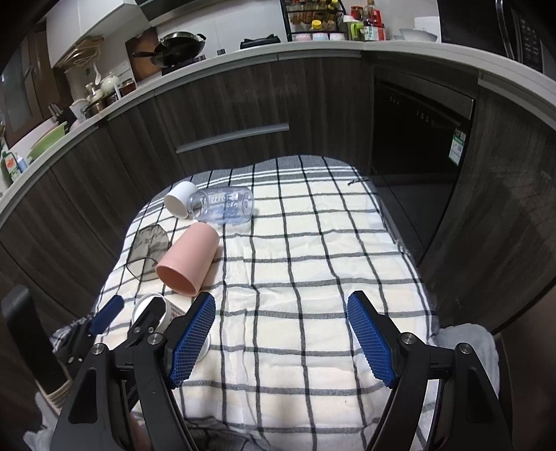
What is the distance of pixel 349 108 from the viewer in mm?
864

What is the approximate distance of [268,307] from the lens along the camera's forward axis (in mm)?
279

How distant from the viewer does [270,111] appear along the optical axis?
897mm

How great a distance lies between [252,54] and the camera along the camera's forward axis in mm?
688

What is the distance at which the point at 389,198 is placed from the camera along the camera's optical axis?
0.881m

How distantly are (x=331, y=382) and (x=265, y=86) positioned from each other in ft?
3.305

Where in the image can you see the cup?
(169, 309)

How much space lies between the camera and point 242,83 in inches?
31.41

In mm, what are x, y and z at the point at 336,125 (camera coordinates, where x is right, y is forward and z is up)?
(275, 934, 479)

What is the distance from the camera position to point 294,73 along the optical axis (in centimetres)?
76.4

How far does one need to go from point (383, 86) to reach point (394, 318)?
33.25 inches

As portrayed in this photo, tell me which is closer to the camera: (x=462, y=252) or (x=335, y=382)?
(x=335, y=382)

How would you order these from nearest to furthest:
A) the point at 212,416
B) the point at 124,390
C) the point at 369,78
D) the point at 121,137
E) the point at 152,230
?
the point at 124,390 < the point at 212,416 < the point at 152,230 < the point at 369,78 < the point at 121,137

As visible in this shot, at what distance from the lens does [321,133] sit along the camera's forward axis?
0.966m

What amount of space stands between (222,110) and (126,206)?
30.97 inches

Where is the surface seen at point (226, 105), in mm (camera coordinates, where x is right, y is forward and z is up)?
(-236, 869, 552)

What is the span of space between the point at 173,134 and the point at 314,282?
103.6 centimetres

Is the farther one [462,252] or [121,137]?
[121,137]
